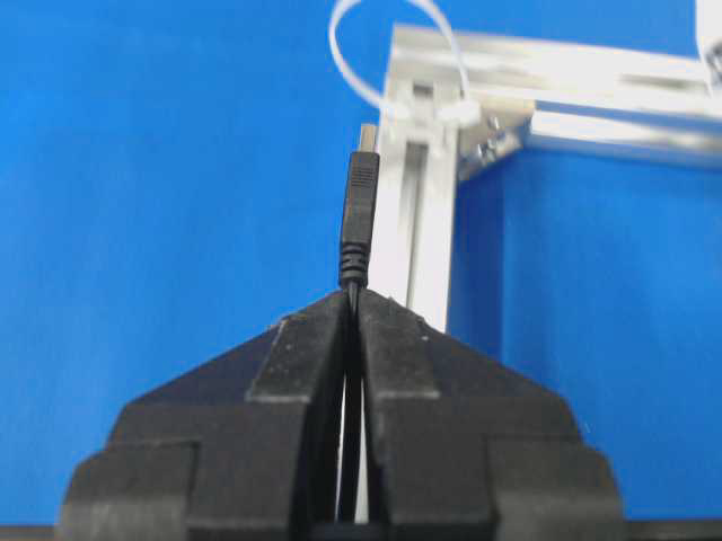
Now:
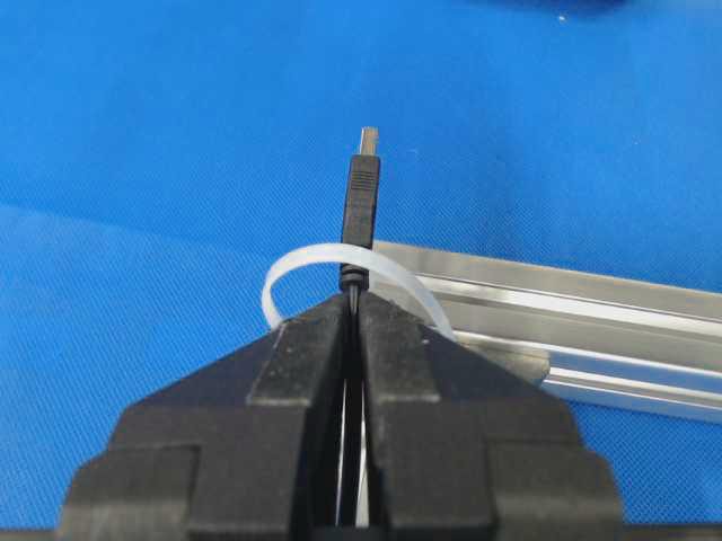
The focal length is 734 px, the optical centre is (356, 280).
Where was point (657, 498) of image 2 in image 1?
[618, 212]
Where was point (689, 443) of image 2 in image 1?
[644, 178]
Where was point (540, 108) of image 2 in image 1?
out of view
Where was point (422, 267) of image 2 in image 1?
[441, 47]
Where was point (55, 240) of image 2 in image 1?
[159, 54]
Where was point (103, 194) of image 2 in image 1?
[191, 22]
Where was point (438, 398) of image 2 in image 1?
on the gripper
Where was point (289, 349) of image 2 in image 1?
on the gripper
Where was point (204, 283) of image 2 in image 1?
[275, 81]
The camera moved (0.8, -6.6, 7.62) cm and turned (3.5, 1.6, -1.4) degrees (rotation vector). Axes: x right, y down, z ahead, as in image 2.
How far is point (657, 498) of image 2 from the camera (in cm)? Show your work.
Same point in image 1: (618, 212)
Lens distortion: small
With the camera's turn undone = (618, 212) rotated by (-3.5, -1.6, 1.4) degrees = (595, 264)
Parallax in y = 264 − 498 = -234 px
Pixels from centre = 264 − 280 = -16 px
Depth = (focal length × move down − pixels from centre × move ahead) / parallax = (734 × (-6.6) − (-16) × 7.62) / (-234) = (-4844.4 − (-121.92)) / (-234) = -4722.48 / (-234) = 20.2 cm
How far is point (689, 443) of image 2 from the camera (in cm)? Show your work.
Same point in image 1: (644, 178)
Lens distortion: small
With the camera's turn undone = (644, 178) rotated by (-3.5, -1.6, 1.4) degrees = (621, 231)
Parallax in y = 231 − 443 = -212 px
Pixels from centre = 231 − 280 = -49 px
Depth = (focal length × move down − pixels from centre × move ahead) / parallax = (734 × (-6.6) − (-49) × 7.62) / (-212) = (-4844.4 − (-373.38)) / (-212) = -4471.02 / (-212) = 21.1 cm
